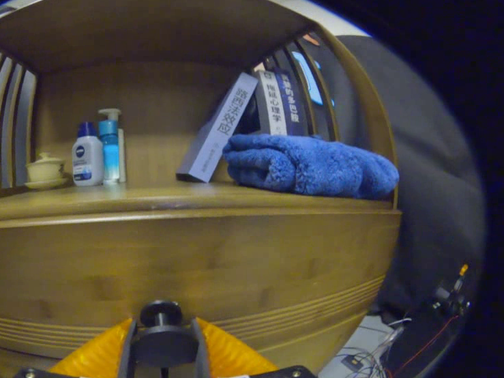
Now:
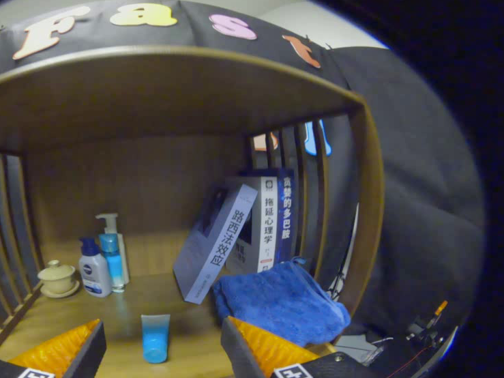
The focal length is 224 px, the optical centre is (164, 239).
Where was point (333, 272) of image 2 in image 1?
hidden
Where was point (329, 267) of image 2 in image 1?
hidden
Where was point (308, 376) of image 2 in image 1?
on the gripper
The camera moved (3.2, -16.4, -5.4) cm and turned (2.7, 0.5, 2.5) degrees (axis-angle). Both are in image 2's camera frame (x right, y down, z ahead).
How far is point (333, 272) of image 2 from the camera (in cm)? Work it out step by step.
Same point in image 1: hidden, so can't triangulate
Estimated depth ≈ 80.3 cm
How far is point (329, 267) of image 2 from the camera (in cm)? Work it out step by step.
Same point in image 1: hidden, so can't triangulate
Estimated depth ≈ 78.7 cm
